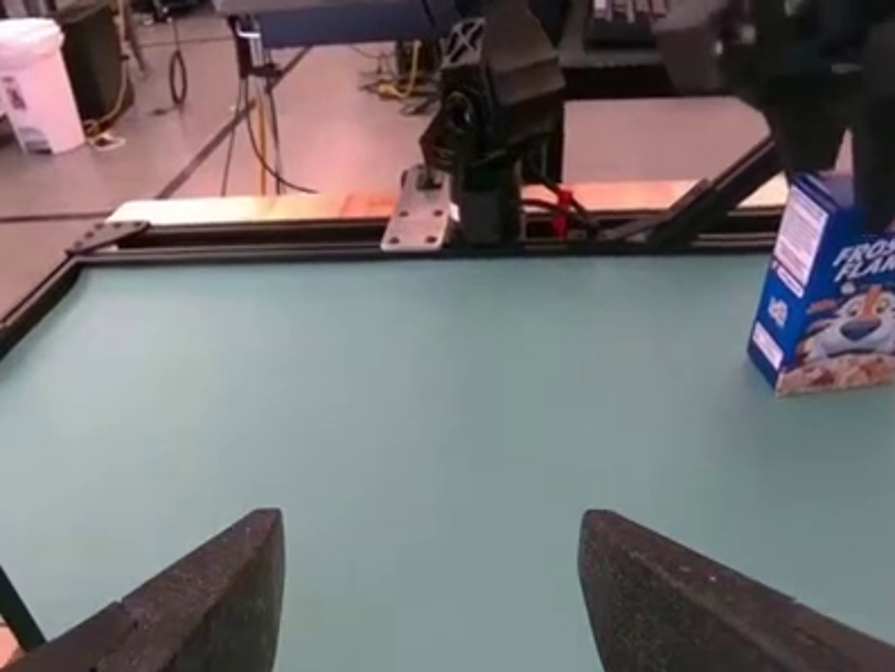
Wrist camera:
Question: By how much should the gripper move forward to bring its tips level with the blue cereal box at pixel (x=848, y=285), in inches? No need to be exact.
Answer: 11

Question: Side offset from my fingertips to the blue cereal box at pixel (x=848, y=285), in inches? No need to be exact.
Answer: right 10

